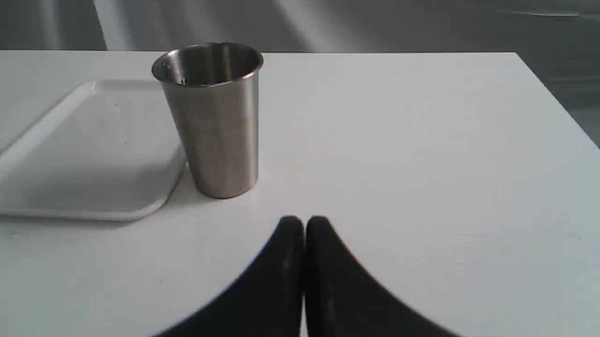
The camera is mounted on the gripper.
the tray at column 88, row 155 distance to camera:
44.5 centimetres
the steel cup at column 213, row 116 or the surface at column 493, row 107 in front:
the steel cup at column 213, row 116
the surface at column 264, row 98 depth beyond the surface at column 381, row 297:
47.7 centimetres
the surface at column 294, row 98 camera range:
55.8 centimetres
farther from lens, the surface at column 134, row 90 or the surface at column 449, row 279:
the surface at column 134, row 90
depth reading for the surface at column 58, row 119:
50.6 centimetres
